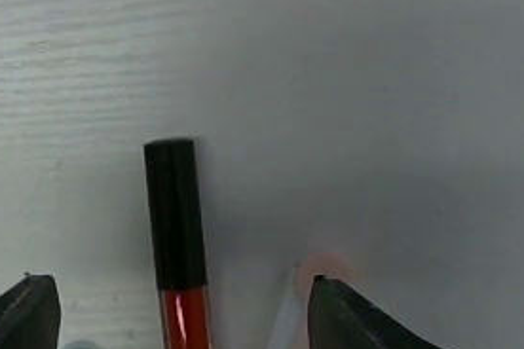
> To be horizontally centred in the wrist-camera photo, does the black cap near x=175, y=215 need to move right or left?
A: left
B: right
B
> Is the black cap near x=175, y=215 too wide for the robot's fingers, which open to 3cm?
A: Yes
B: No
B
